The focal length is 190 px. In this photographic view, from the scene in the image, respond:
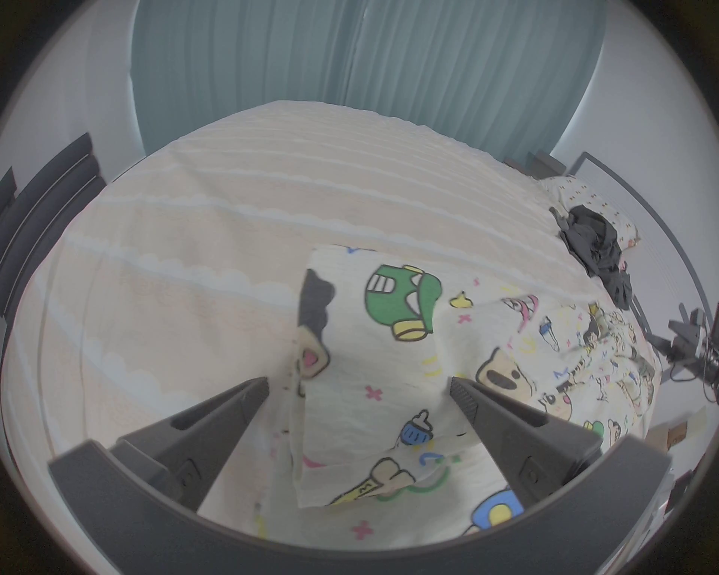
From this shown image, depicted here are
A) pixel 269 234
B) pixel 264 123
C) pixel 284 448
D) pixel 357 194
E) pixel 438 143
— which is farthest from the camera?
pixel 438 143

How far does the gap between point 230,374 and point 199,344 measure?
0.082 feet

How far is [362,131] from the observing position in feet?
1.336

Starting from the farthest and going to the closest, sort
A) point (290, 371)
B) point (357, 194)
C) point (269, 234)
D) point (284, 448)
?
point (357, 194), point (269, 234), point (290, 371), point (284, 448)

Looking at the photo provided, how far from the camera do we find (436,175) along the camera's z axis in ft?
1.008

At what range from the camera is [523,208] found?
1.173ft

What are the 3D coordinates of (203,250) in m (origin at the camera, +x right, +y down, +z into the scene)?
(-0.113, -0.027, 0.117)

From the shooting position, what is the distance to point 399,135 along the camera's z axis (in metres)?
0.470

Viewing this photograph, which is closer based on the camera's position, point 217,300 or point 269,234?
point 217,300

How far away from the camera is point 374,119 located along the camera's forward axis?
0.595m

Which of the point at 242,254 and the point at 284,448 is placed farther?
the point at 242,254

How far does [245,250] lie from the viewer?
12.5cm

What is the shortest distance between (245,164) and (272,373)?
0.259 m

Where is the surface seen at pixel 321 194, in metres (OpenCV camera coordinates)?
(-0.038, -0.096, 0.186)

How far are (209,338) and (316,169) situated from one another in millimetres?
225

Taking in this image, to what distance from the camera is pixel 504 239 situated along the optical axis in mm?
224

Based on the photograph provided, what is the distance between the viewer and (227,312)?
97 mm

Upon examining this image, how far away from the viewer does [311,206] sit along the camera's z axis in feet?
0.557

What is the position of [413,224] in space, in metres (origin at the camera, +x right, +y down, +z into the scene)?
(0.055, -0.064, 0.185)

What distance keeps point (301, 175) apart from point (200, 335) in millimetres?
200

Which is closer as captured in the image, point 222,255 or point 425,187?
point 222,255

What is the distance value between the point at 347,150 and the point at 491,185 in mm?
358

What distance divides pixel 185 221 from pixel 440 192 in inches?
12.39
